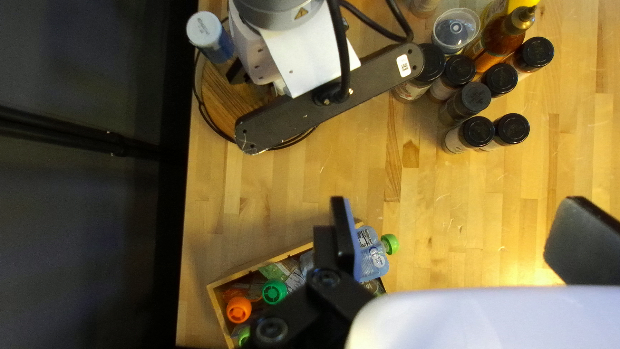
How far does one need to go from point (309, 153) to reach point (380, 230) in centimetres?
18.4

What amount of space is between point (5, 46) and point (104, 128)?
0.709 ft

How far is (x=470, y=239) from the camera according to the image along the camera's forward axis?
620mm

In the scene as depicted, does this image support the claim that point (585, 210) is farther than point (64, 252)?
No

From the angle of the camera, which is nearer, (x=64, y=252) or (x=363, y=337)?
(x=363, y=337)

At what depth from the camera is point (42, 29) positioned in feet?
1.753

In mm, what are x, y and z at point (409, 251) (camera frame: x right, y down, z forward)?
(171, 132, 625)

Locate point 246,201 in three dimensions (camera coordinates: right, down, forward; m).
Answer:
(-0.115, 0.049, 0.648)

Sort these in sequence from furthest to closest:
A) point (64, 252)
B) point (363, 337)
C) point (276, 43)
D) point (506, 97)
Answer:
1. point (506, 97)
2. point (64, 252)
3. point (276, 43)
4. point (363, 337)

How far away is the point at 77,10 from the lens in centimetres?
60.1

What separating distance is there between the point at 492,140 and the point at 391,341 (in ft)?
1.760

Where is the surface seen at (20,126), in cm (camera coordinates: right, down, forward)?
(-40.1, -6.6, 49.2)

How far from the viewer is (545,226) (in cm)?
61.3

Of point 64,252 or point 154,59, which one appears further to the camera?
point 154,59

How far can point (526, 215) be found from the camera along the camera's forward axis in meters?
0.616

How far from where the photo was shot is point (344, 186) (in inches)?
25.15

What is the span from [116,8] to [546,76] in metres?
0.790

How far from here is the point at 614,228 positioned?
123mm

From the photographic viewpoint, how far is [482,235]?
61.9 centimetres

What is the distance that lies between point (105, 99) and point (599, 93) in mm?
870

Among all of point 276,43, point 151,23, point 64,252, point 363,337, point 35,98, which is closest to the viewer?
point 363,337

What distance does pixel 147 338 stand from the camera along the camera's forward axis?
814 mm

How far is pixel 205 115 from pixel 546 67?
589mm
